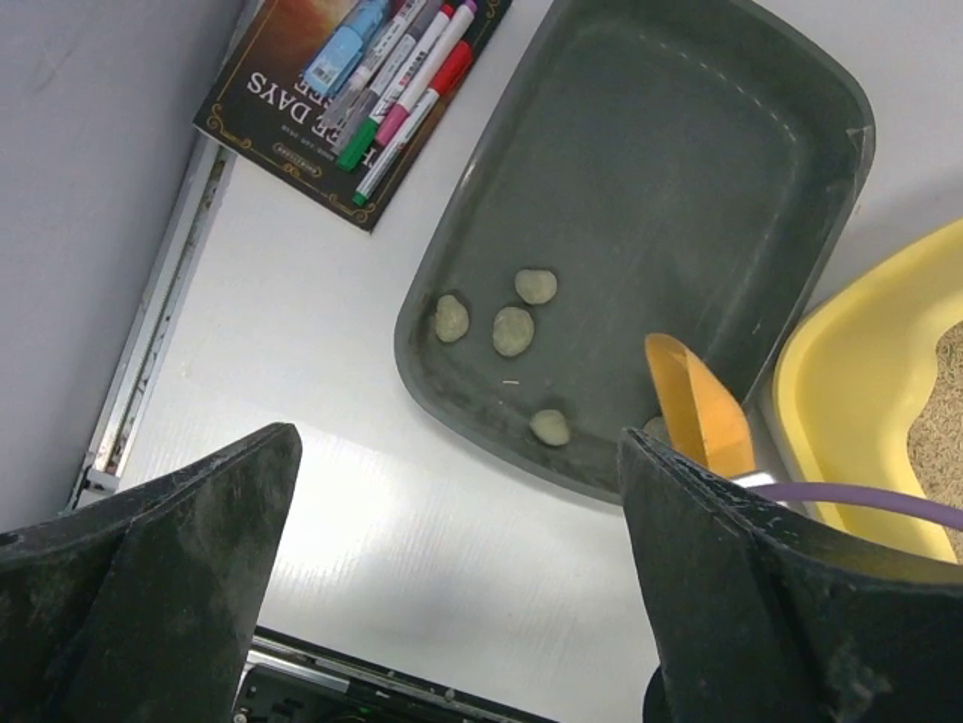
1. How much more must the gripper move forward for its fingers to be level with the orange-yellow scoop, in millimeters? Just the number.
102
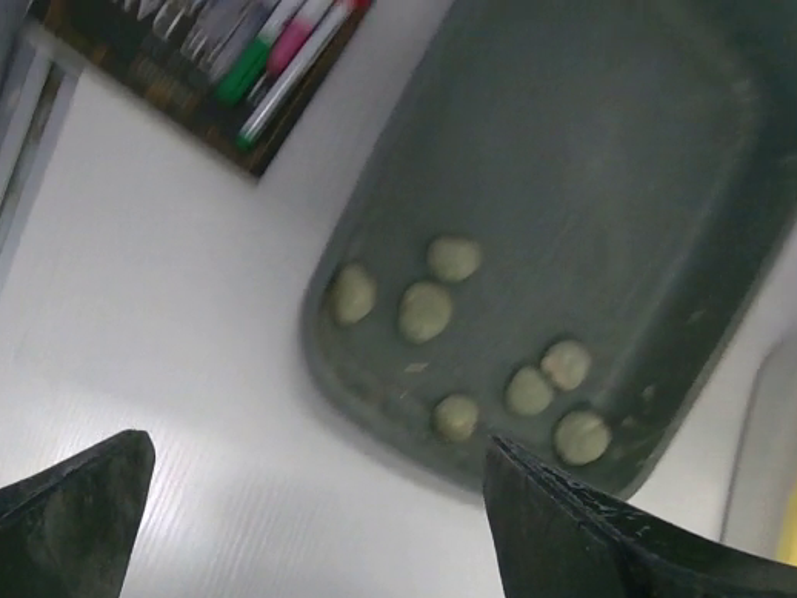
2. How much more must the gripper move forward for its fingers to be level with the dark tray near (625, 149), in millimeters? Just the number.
302
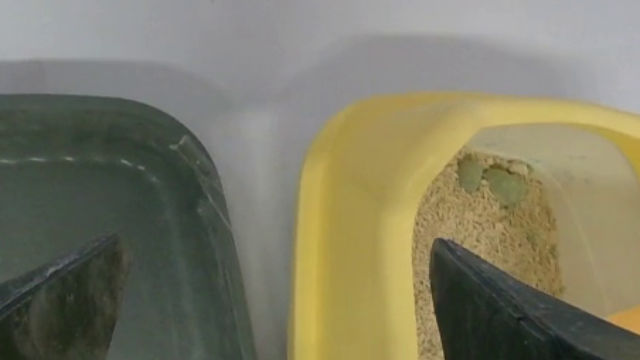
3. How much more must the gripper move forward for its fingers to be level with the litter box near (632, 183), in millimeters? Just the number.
179
